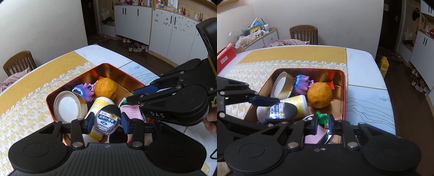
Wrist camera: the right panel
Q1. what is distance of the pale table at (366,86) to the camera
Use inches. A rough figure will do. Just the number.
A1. 11

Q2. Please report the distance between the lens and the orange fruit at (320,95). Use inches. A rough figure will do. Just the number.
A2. 8

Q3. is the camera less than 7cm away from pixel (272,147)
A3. Yes

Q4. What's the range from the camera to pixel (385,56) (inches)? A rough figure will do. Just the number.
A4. 76

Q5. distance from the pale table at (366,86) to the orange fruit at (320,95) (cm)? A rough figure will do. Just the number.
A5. 16

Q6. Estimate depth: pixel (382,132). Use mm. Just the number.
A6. 68

